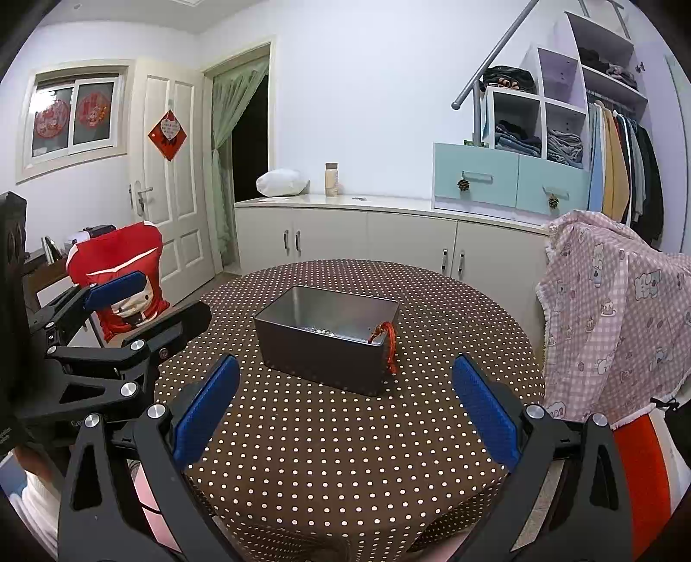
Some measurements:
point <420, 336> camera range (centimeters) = 35
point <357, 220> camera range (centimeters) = 113
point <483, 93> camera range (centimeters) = 85
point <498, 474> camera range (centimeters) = 15
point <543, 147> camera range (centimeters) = 78
